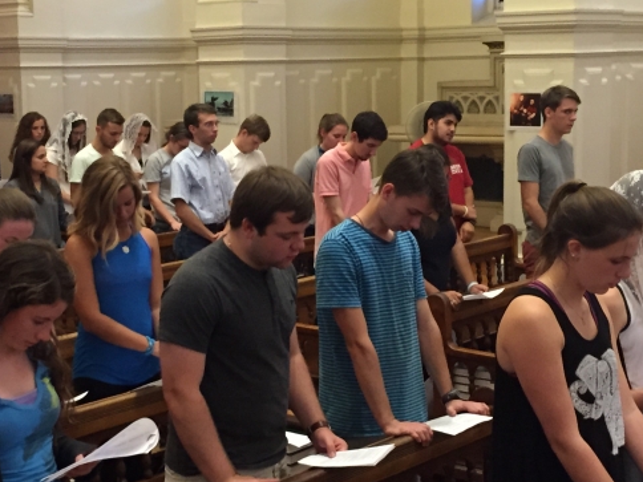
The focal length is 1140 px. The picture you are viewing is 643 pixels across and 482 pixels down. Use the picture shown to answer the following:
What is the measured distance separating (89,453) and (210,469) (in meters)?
0.31

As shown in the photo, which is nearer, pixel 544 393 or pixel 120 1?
pixel 544 393

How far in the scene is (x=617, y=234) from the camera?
2.79m

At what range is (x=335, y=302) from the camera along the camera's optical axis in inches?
137

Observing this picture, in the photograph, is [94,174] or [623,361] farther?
[94,174]

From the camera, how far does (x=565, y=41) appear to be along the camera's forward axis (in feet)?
31.0

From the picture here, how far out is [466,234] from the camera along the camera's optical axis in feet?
24.2

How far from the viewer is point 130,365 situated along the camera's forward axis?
4.10 metres

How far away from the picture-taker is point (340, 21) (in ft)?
41.8

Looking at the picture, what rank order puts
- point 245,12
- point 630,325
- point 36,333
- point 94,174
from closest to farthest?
point 36,333, point 630,325, point 94,174, point 245,12

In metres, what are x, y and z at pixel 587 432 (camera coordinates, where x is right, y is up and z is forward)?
(0.66, -0.48, 2.88)

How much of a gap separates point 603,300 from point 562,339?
1.63 feet

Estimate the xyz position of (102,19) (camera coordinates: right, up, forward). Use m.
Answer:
(-2.25, 2.29, 11.59)

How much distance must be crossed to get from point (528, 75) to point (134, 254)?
20.2 ft

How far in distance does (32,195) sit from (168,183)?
2482mm

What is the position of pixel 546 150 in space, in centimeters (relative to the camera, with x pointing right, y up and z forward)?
(127, 51, 649)

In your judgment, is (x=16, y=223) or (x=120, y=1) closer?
(x=16, y=223)

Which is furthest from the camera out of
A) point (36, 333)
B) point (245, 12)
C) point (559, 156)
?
point (245, 12)

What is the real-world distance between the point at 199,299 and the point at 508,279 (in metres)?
4.78

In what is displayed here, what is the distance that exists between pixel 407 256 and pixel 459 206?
3.84 metres

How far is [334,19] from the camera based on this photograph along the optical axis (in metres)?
12.6

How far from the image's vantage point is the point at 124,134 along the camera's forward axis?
8.93m

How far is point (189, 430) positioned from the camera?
2839 millimetres
